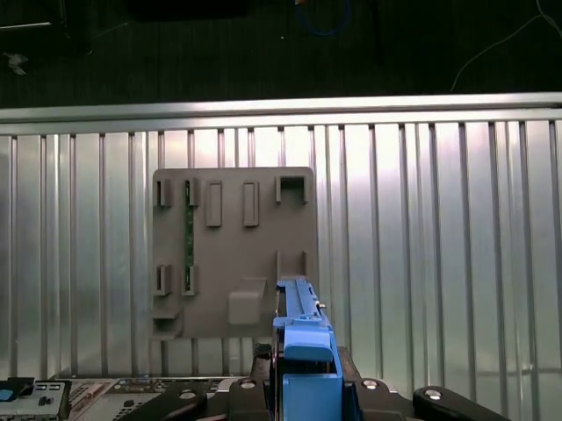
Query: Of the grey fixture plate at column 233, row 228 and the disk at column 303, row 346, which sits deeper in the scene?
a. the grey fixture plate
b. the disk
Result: a.
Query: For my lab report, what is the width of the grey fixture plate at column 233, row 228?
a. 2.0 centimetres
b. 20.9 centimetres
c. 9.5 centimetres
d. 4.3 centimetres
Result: b.
